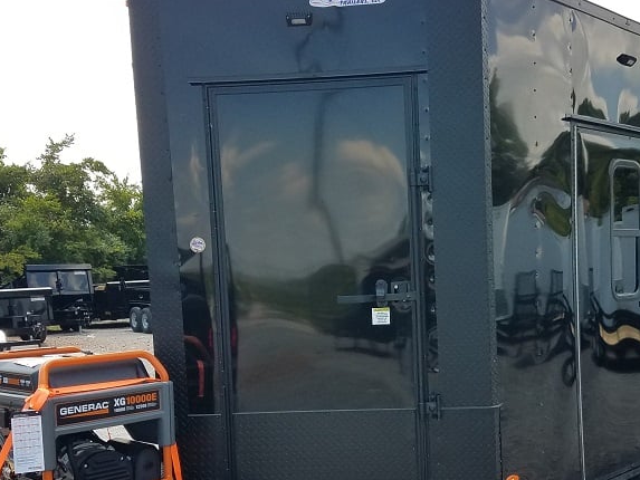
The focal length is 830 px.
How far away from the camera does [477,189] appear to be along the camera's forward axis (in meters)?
3.91

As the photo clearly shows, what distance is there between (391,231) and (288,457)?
1.21m

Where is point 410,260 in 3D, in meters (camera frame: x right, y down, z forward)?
(0.43, 0.10, 3.93)

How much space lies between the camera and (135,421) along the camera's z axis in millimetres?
3735

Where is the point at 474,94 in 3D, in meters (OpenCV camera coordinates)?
(0.73, -0.69, 3.92)

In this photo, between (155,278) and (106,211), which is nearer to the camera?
(155,278)

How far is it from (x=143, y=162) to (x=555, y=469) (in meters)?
2.63

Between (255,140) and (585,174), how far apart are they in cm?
188

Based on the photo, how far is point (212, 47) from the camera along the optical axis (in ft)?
13.3

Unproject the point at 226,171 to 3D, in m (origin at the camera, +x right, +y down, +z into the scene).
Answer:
(-0.44, -0.32, 4.04)

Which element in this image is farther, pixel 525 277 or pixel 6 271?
pixel 6 271

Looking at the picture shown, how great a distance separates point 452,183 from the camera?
3925mm

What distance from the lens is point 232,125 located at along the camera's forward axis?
4041 millimetres

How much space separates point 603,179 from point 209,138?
2.27 m

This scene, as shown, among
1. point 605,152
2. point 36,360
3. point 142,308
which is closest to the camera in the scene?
point 36,360

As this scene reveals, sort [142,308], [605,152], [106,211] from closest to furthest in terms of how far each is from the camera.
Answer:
[605,152]
[142,308]
[106,211]

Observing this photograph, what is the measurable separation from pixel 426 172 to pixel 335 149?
443mm

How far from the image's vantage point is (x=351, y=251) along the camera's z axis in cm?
395

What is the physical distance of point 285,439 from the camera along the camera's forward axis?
3.99 meters

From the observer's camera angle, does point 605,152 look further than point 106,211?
No

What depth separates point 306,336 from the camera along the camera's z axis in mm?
3969

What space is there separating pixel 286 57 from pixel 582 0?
1.80 m

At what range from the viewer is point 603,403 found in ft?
15.1
